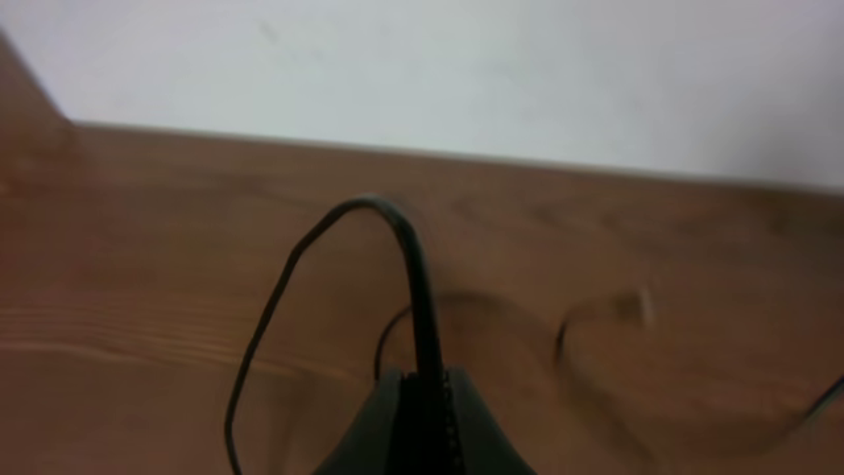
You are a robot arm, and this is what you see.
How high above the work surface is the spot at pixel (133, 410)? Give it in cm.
roughly 0.0 cm
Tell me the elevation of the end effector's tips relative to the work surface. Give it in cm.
roughly 32.9 cm
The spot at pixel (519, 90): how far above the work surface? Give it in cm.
roughly 10.9 cm
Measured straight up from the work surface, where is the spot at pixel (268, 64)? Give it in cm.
roughly 11.7 cm
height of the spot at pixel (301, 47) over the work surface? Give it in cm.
roughly 14.2 cm
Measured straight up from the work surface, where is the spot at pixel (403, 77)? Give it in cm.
roughly 11.3 cm
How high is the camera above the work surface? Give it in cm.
roughly 42.5 cm
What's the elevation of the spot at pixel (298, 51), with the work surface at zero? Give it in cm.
roughly 13.7 cm
